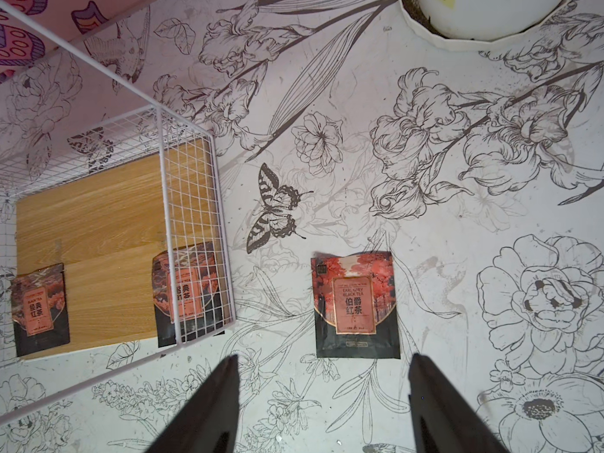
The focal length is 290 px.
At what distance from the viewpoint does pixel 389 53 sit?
28.2 centimetres

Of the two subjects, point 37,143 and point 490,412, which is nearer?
point 490,412

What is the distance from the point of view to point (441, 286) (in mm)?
257

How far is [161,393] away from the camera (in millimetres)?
344

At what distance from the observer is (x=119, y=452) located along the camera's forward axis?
356mm

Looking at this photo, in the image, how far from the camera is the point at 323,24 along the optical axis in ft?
1.005

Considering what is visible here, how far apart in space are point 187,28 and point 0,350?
18.21 inches

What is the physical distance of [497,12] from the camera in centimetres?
21.1

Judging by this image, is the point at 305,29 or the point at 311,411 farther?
the point at 305,29

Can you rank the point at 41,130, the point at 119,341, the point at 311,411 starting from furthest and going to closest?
1. the point at 41,130
2. the point at 119,341
3. the point at 311,411

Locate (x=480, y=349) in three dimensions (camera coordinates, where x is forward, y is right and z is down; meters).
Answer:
(0.245, 0.155, 0.098)

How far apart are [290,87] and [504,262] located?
26.5cm

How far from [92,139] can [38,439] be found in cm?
35.0

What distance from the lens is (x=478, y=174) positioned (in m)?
0.251

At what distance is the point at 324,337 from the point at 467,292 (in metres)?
0.137

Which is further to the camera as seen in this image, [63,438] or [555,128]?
[63,438]

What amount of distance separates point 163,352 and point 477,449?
217 millimetres

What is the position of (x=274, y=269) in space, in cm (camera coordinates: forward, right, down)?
(31.0, -2.7, 4.1)

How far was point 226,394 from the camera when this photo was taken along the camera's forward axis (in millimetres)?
92

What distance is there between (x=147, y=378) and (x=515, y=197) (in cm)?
42.0

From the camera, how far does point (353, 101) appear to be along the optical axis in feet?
0.957

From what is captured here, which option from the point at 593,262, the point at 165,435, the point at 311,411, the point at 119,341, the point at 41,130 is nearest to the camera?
the point at 165,435

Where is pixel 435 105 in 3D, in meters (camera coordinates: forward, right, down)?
(0.266, 0.130, -0.109)
